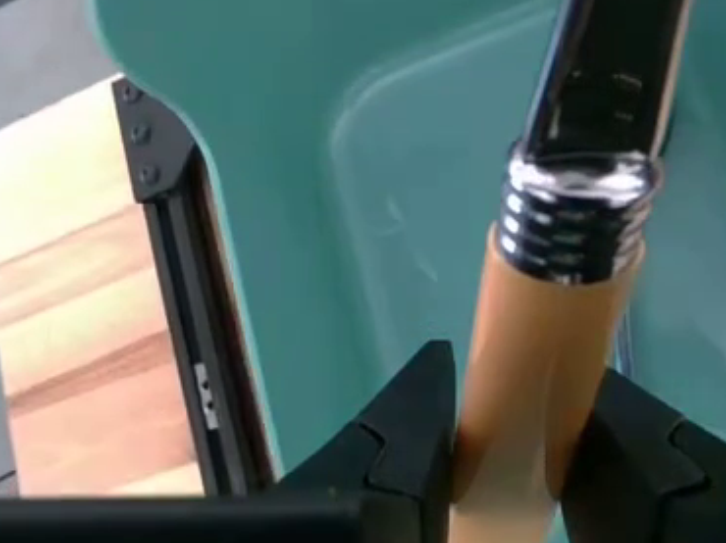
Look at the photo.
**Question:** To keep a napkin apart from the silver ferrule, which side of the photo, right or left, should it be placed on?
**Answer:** Left

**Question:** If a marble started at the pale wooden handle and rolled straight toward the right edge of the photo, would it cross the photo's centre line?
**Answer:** No

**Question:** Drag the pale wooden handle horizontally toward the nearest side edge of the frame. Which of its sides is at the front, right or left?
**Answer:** Right

